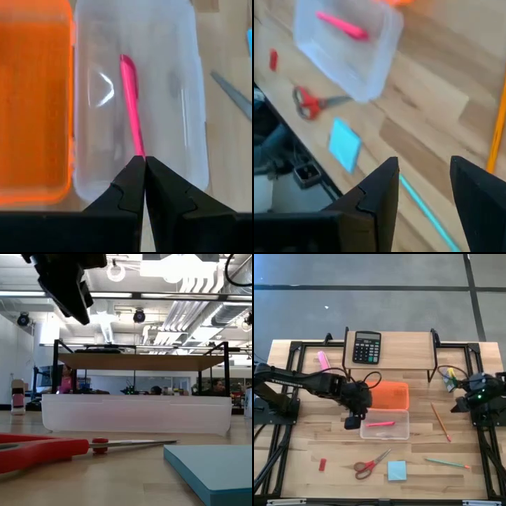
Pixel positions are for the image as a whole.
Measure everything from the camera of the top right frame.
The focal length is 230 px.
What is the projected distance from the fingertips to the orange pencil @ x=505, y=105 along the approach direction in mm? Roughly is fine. Something like 128 millimeters.
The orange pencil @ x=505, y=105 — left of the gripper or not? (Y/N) N
